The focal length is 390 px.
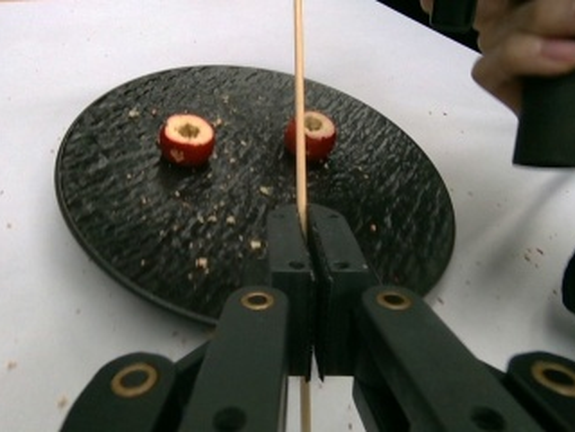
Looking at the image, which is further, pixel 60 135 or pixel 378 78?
pixel 378 78

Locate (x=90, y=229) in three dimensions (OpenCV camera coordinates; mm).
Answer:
(-81, 6, 154)

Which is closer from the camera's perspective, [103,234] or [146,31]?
[103,234]

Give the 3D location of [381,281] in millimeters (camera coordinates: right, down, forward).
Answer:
(42, 29, 176)

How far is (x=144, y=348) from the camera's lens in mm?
148

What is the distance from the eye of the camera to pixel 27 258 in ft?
0.532

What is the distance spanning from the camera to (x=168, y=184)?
198 millimetres

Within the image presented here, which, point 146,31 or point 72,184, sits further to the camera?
point 146,31

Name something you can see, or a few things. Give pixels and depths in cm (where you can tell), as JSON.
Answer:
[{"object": "thin wooden skewer", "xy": [299, 108]}, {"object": "round black plate", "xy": [142, 224], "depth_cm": 17.1}]

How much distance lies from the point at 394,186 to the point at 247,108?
10.9 centimetres

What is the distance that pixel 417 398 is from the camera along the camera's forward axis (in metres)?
0.052

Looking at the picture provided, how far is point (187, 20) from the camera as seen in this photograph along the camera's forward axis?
14.74 inches

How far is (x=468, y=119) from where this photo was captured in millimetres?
351

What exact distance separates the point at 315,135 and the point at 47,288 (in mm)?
158

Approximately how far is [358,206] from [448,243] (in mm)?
50

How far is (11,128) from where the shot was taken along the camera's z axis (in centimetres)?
21.5

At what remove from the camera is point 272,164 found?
231 millimetres

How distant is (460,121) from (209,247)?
270mm
